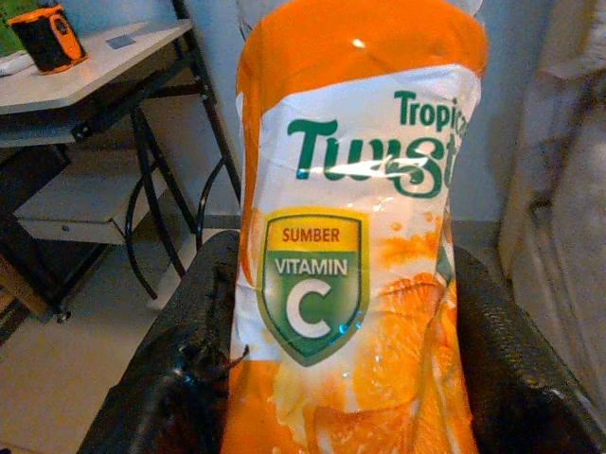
the depth at the label at column 350, row 237, in centimetres? A rough figure will do. 6cm.
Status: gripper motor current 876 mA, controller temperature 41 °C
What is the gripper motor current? 876 mA
Find the depth of the spot at column 317, row 209. Use centimetres. A rough figure will do. 6cm.
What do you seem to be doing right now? I seem to be gripping a bottle of Tropical Twist, perhaps to pick it up or move it.
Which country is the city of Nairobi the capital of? Nairobi is the capital of Kenya.
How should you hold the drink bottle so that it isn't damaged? Grip it firmly enough that it doesn't slip, but gently enough not to crush its sides.
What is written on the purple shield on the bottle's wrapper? The shield is green and yellow, not purple; it reads 'Sumber Vitamin C'.
Find out if the spot at column 507, row 338 is farther than 3.4cm from the camera
(yes/no) Yes.
I want to know how far the spot at column 178, row 269 is from the label at column 350, row 237. Use centimetres. A rough figure will do. 76cm.
